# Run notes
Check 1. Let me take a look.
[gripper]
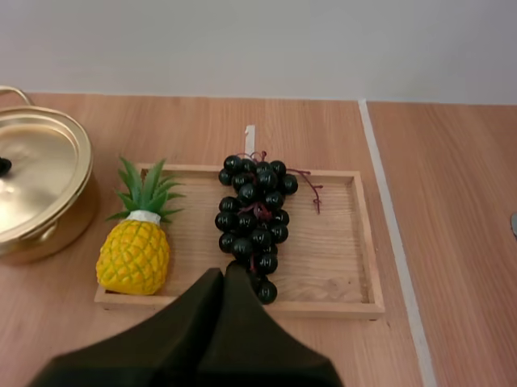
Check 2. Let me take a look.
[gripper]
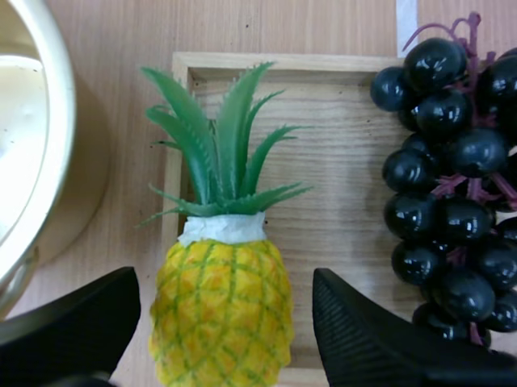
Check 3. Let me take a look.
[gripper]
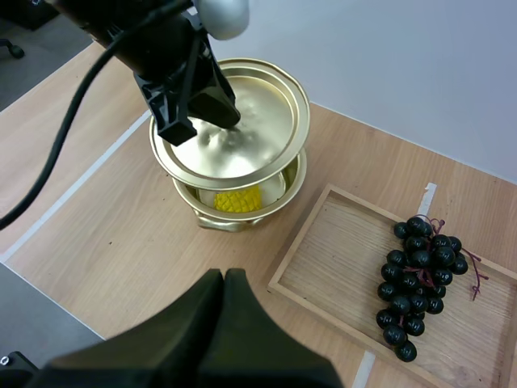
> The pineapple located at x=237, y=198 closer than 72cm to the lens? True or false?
True.
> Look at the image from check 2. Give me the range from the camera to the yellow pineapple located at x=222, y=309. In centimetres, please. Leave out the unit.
11
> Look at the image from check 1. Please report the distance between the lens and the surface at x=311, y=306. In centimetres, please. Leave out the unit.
28
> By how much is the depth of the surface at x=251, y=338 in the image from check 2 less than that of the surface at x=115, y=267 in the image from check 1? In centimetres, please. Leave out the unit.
15
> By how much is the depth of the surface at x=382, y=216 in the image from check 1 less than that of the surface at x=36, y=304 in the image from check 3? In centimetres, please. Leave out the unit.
71
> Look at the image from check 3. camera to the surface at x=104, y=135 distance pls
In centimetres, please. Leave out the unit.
50
